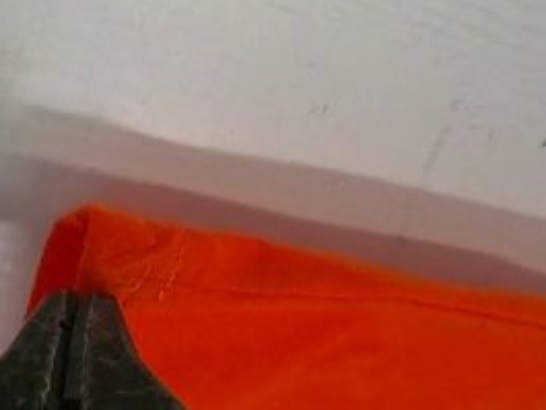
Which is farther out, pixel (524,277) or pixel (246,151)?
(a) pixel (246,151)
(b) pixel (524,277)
b
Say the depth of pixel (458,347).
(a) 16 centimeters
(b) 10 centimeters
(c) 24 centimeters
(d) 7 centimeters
c
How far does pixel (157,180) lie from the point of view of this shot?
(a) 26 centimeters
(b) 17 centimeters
b
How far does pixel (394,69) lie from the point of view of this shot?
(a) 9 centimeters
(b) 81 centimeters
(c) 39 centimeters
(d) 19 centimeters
d
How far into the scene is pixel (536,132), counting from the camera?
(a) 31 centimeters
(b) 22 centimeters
b
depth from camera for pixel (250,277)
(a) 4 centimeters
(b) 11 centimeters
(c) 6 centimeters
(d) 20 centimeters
d
